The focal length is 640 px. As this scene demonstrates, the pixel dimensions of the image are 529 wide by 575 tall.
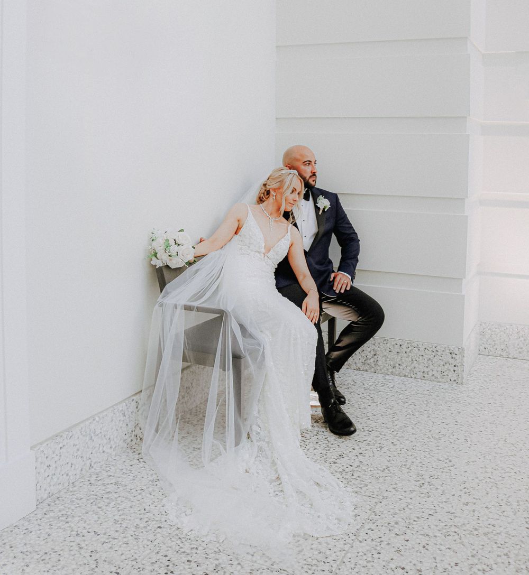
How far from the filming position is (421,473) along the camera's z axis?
265 cm

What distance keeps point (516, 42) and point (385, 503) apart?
10.0ft

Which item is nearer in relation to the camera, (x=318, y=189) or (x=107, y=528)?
(x=107, y=528)

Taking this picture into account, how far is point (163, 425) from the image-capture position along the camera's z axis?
8.81ft

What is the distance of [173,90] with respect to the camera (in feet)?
9.62

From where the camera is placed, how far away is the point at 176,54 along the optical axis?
295 centimetres

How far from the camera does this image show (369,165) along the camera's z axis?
12.8 ft

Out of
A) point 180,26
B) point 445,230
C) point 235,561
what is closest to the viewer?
point 235,561

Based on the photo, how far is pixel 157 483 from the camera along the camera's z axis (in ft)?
8.25

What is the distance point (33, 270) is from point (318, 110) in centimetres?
235

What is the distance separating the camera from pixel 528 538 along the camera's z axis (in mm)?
2160

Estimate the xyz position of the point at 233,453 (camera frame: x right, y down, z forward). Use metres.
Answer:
(-0.13, 0.68, 2.61)

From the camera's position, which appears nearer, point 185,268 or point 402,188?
point 185,268

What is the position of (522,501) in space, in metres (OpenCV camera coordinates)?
(0.98, 0.81, 2.42)

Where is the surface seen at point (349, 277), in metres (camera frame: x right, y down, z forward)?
(0.49, -0.06, 3.66)

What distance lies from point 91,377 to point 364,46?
2561mm

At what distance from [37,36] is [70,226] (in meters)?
0.66

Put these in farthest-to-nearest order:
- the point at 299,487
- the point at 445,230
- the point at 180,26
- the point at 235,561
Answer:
1. the point at 445,230
2. the point at 180,26
3. the point at 299,487
4. the point at 235,561

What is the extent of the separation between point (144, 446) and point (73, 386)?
448 mm

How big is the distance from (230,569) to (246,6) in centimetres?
293

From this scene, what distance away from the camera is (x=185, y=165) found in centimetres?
307

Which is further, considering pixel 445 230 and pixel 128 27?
pixel 445 230

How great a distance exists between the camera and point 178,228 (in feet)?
10.0
